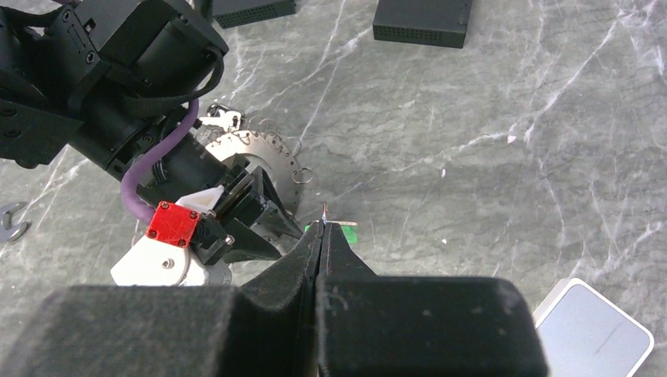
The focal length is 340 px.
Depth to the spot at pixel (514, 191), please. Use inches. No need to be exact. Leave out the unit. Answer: 13
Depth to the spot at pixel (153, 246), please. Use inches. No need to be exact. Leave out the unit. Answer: 7
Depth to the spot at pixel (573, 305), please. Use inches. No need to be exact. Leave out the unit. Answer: 11
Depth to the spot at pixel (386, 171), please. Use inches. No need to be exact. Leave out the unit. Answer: 14
